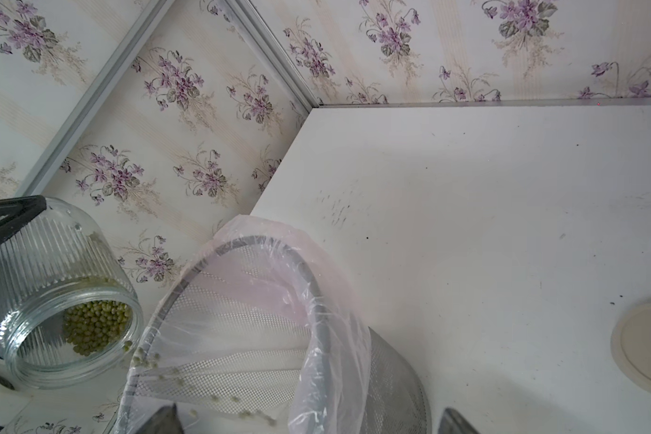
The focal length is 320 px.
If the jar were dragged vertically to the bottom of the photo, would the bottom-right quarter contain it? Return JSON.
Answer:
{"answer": "no"}
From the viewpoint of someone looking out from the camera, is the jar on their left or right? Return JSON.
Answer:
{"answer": "left"}
